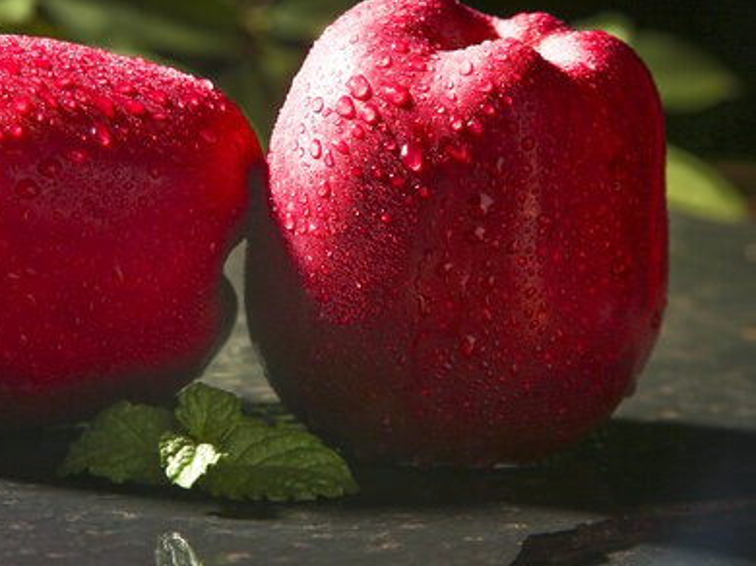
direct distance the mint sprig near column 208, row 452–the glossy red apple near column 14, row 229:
5.1 centimetres
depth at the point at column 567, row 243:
35.3 centimetres
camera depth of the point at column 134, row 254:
36.0 centimetres
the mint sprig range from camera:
34.6 centimetres
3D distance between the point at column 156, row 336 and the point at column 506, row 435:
6.5 centimetres
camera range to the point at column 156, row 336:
36.7 centimetres
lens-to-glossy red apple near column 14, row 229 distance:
35.5 centimetres
